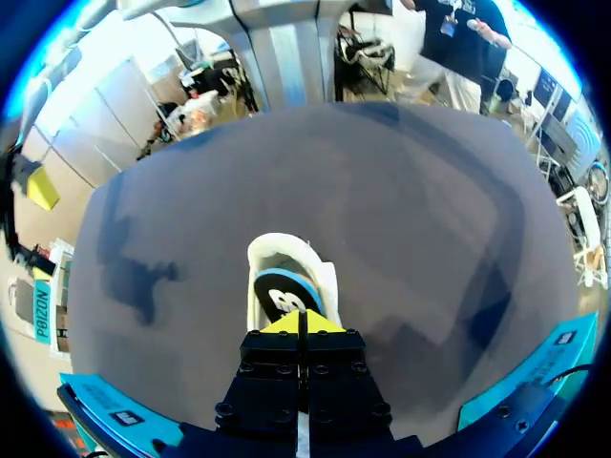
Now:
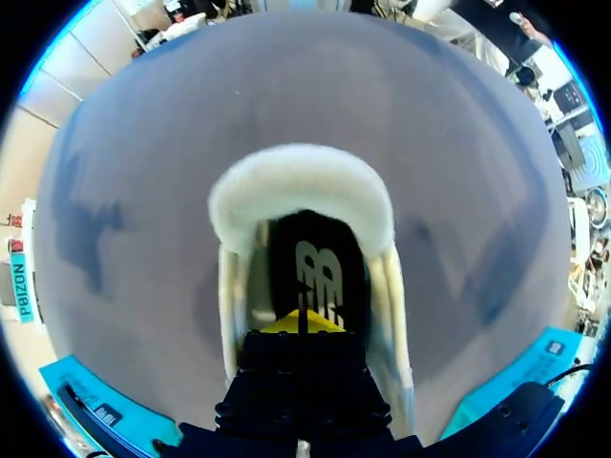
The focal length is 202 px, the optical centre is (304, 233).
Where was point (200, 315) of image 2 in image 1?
[233, 332]
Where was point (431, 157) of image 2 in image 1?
[383, 217]
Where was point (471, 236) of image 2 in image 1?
[424, 265]
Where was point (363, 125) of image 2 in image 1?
[333, 206]
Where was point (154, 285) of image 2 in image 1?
[200, 314]
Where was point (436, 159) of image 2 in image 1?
[387, 217]
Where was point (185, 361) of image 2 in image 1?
[217, 368]
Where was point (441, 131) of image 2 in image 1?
[393, 194]
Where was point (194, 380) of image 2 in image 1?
[221, 384]
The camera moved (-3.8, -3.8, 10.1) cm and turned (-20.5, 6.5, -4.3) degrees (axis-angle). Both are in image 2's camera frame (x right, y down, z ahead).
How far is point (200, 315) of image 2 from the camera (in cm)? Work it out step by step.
Same point in image 1: (233, 332)
Lens distortion: too large to triangulate
Depth by eye ≈ 15.1 cm
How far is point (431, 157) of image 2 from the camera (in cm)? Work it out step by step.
Same point in image 1: (383, 217)
Lens distortion: too large to triangulate
Depth by eye ≈ 16.0 cm
